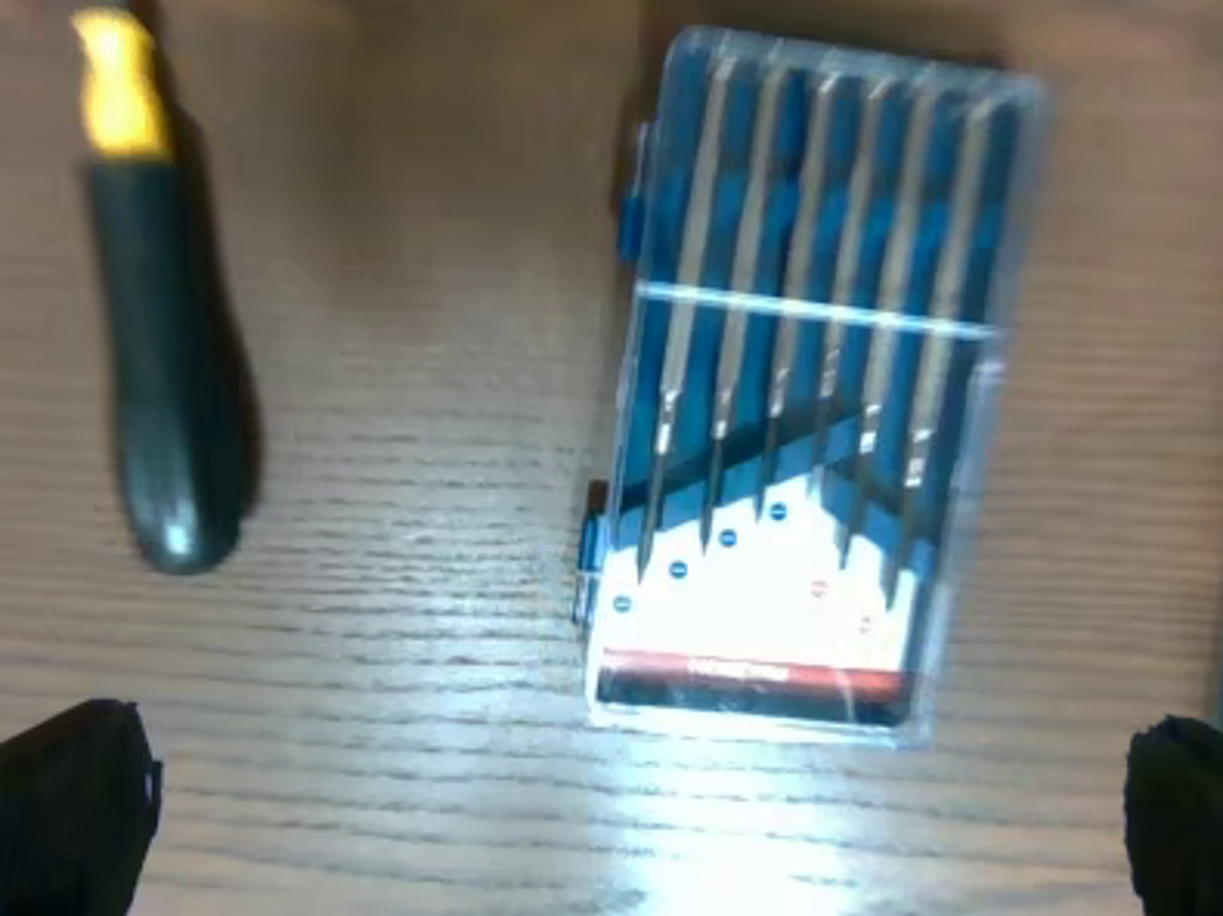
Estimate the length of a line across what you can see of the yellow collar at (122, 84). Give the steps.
Real size ≈ 2.5 cm
Opposite edges: (117, 11), (128, 156)
Apparent size = √((128 - 117)² + (156 - 11)²) = 145 px
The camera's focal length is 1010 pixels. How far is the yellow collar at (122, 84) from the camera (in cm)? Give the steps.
Distance from the camera = focal length × real size / apparent size = 1010 × 2.5 / 145 = 17.4 cm
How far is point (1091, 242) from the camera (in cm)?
20.3
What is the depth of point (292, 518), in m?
0.204
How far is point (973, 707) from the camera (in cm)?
22.1
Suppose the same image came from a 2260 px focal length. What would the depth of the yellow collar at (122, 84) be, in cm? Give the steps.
Distance from the camera = focal length × real size / apparent size = 2260 × 2.5 / 145 = 39.0 cm
